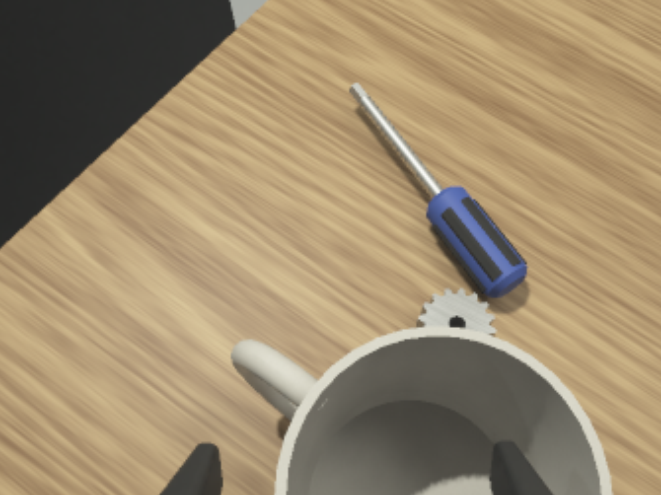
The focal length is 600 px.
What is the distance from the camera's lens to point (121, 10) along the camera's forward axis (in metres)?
0.697

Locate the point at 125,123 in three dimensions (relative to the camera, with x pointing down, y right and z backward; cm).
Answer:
(-15.1, -25.4, -79.4)

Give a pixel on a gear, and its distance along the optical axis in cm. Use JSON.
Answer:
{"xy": [456, 312], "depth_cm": 24.9}

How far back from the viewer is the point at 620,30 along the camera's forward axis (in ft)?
1.122

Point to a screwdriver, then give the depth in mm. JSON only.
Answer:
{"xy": [456, 217], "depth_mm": 264}

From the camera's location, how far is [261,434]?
0.246m

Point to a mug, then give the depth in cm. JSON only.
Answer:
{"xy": [421, 494], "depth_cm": 22.9}

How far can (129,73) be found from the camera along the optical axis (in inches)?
29.74

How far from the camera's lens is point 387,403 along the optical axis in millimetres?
246

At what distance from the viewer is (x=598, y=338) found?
25.9cm

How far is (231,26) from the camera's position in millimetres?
867

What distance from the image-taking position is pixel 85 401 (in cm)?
25.5
